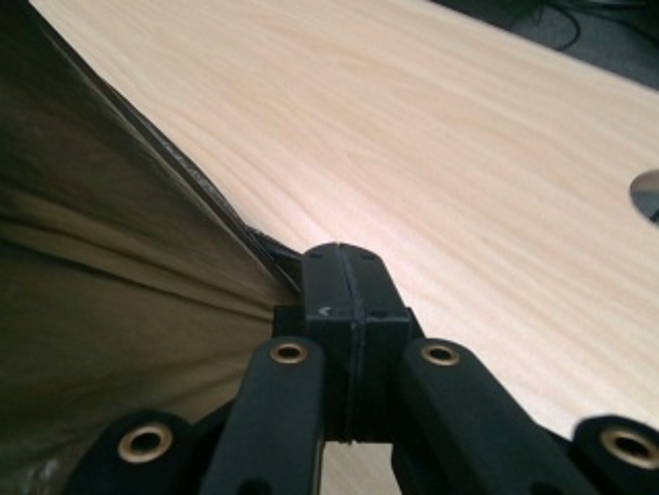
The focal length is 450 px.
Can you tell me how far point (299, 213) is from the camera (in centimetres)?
26.3

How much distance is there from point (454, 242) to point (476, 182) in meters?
0.047

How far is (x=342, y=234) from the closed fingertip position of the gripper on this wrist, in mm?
142

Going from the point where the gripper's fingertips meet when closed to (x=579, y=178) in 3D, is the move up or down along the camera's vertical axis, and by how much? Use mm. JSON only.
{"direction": "up", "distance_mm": 47}

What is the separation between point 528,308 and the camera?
226 millimetres

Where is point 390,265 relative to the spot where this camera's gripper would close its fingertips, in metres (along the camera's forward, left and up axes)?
(0.129, -0.032, -0.003)

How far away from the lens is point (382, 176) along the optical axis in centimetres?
27.9

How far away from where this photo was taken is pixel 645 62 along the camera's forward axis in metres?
1.440

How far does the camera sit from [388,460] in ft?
0.612

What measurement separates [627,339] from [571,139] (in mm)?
135

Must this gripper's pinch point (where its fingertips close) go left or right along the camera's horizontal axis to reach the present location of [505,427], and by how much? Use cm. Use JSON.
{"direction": "right", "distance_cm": 2.2}

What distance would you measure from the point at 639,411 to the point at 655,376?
0.064ft

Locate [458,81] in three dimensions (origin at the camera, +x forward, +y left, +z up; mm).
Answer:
(330, -92, 119)

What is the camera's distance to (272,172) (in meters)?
0.283

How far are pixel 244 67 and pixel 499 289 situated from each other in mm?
253

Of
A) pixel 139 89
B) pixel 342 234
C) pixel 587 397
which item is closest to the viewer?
pixel 587 397

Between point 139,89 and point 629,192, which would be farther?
point 139,89

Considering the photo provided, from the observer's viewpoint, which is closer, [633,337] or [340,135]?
[633,337]

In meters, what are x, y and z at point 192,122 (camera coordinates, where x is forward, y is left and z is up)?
(0.313, 0.098, 0.089)

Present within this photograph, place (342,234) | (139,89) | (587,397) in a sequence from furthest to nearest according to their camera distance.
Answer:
(139,89), (342,234), (587,397)

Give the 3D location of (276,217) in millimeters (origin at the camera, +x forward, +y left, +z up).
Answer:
(261, 31, 18)

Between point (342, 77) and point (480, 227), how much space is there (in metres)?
0.160

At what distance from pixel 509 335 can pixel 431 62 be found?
8.65 inches

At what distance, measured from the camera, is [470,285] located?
0.234m

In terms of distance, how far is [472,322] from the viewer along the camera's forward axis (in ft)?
0.728

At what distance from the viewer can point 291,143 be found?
11.72 inches
